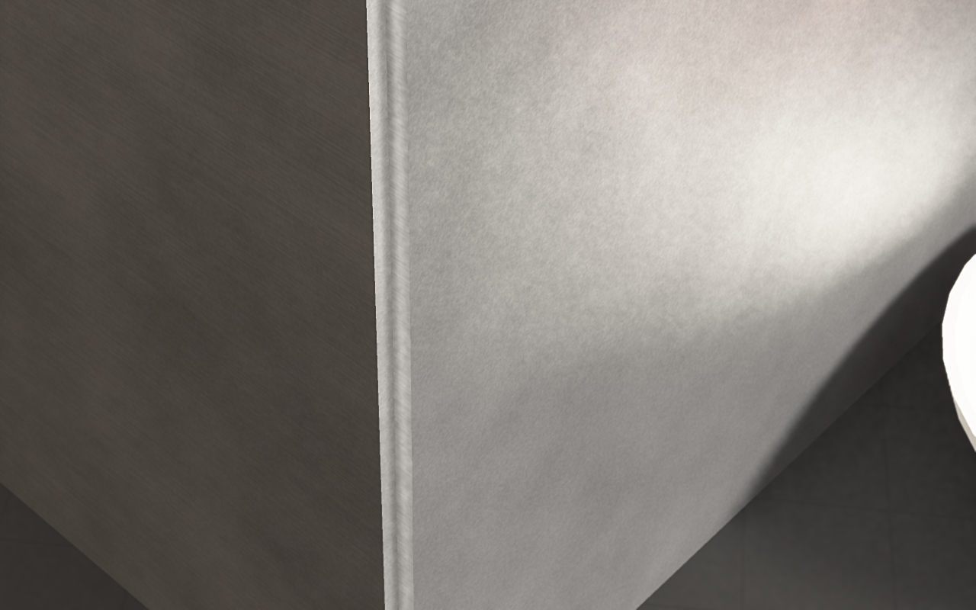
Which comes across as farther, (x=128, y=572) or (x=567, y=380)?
(x=128, y=572)

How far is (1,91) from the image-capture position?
1.070 ft

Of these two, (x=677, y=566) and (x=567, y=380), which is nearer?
(x=567, y=380)

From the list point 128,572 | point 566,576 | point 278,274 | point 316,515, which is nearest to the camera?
point 278,274

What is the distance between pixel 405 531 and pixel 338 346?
4.2cm

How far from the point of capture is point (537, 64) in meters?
0.268

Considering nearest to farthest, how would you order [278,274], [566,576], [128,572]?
[278,274]
[566,576]
[128,572]

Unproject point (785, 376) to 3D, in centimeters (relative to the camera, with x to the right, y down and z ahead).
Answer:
(6.9, 1.7, 41.7)

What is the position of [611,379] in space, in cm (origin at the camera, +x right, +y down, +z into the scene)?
(2.4, 1.4, 34.3)

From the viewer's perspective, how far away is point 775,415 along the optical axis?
425mm

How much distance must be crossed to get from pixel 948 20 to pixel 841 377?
10.2cm

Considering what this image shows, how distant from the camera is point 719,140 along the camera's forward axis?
12.93 inches

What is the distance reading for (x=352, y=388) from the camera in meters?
0.292

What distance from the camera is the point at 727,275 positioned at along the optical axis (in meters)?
0.362

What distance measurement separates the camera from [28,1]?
0.988ft

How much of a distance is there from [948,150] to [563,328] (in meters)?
0.151

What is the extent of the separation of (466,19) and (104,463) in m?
0.175

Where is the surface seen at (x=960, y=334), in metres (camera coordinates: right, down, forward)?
(0.115, 0.007, 0.436)

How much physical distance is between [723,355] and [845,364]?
0.075 metres

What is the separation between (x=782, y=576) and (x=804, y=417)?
41mm

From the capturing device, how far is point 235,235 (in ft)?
0.962

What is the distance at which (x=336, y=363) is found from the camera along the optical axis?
11.49 inches

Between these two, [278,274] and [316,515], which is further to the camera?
[316,515]
